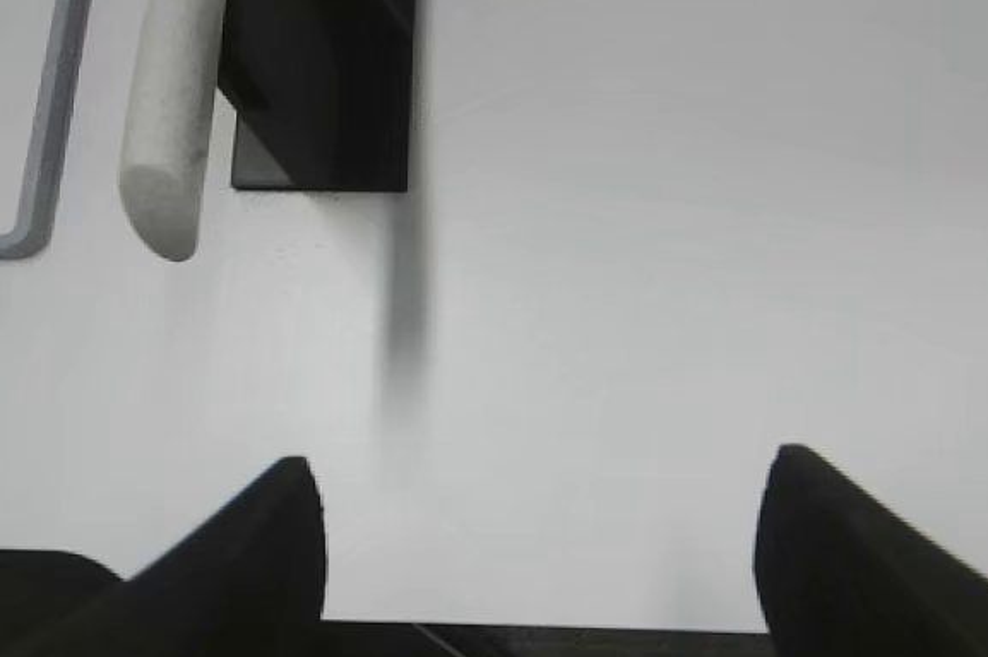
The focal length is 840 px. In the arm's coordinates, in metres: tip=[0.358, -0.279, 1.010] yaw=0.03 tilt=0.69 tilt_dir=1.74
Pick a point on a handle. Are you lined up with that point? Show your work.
Handle: pixel (168, 118)
Spot straight below the gripper: (600, 544)
Offset right in the image ≈ -0.108 m
Offset up in the image ≈ 0.111 m
Image right, in the arm's axes = (cos(yaw), sin(yaw)) = (cos(0.03), sin(0.03)) = (1.000, 0.030)
Image up, in the arm's axes = (-sin(yaw), cos(yaw)) = (-0.030, 1.000)
Move = offset right × image right + offset up × image up = -0.108 × (1.000, 0.030) + 0.111 × (-0.030, 1.000) = (-0.111, 0.108) m
Goal = tip + move = (0.358, -0.279) + (-0.111, 0.108) = (0.247, -0.171) m
Length of the move = √((-0.111)² + 0.108²) = 0.155 m
Lined up (within 0.02 m)? 0.155 ≥ 0.02, so no
